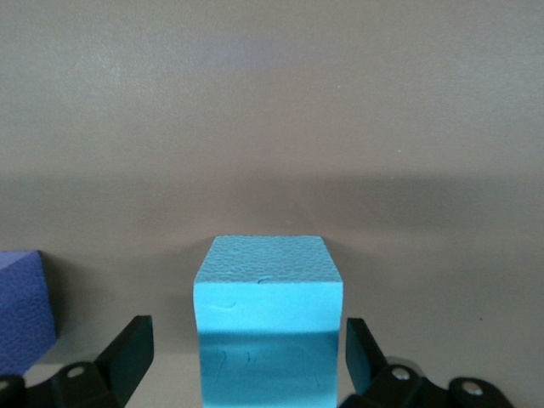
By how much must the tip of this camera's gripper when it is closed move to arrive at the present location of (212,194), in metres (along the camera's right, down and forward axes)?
(-0.023, -0.066, 0.017)

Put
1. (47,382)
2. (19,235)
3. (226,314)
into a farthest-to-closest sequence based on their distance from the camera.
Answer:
(19,235), (226,314), (47,382)

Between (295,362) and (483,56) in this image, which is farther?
(483,56)

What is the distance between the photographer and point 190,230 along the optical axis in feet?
0.607

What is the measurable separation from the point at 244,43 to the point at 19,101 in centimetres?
12.1

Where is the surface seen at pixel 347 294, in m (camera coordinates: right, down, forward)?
(0.043, 0.053, 0.194)

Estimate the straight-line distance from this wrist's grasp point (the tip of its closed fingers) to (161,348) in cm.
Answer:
7.6

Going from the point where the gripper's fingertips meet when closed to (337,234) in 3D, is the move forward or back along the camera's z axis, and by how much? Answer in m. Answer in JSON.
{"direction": "forward", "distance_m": 0.022}

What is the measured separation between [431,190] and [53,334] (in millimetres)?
237

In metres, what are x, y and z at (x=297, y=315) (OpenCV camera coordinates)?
(0.009, 0.044, 0.130)

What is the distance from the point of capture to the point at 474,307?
19.6 cm

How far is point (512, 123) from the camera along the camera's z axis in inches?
6.77

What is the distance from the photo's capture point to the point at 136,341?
0.433ft

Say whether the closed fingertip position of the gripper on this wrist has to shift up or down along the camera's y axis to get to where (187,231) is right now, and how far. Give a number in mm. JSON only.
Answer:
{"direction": "up", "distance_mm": 45}

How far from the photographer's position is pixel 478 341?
20.1cm

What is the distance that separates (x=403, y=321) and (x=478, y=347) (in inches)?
2.03

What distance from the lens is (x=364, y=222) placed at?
7.25 inches

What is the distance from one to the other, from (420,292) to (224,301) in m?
0.125

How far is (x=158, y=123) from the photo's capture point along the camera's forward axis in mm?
172

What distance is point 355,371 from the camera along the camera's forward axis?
12.9cm

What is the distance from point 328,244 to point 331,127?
65mm

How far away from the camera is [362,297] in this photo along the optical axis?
194 millimetres

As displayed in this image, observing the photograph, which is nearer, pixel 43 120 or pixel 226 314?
pixel 226 314

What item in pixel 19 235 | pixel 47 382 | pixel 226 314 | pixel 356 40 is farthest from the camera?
pixel 19 235

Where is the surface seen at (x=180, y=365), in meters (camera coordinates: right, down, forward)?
(-0.058, 0.100, 0.204)

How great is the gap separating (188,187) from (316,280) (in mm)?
89
